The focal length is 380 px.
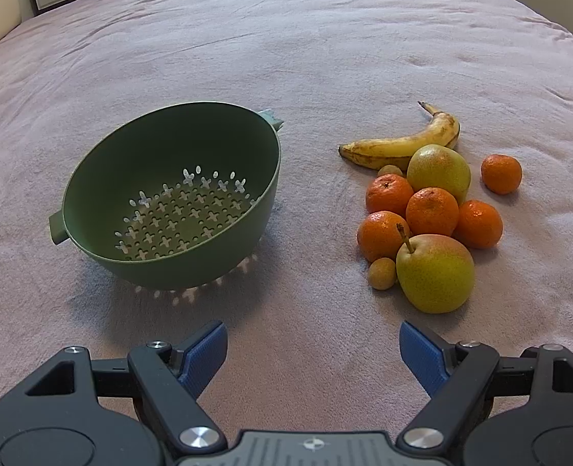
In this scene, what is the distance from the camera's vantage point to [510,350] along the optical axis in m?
0.26

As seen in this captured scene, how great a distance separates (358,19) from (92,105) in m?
0.57

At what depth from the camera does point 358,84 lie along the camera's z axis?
0.53m

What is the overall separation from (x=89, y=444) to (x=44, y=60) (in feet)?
3.56

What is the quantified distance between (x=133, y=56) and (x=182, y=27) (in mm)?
152

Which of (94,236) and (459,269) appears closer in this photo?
(459,269)

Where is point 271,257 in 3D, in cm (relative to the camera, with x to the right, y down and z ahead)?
(-1.4, 2.2, 34.5)

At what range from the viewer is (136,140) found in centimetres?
37.1

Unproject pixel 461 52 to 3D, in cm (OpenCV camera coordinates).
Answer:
(32.8, -34.6, 61.3)

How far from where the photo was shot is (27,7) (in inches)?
56.00

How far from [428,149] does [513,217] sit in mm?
119

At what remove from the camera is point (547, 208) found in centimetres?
35.3

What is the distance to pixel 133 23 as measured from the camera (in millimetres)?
859

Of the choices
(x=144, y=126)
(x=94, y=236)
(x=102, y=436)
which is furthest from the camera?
(x=144, y=126)

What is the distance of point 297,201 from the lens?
384 millimetres

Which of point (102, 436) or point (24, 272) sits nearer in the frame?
point (102, 436)

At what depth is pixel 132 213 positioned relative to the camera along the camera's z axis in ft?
1.27

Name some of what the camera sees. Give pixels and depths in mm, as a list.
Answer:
- mauve-covered bed (311, 47): 632 mm
- dark green perforated plastic colander (173, 191): 408 mm
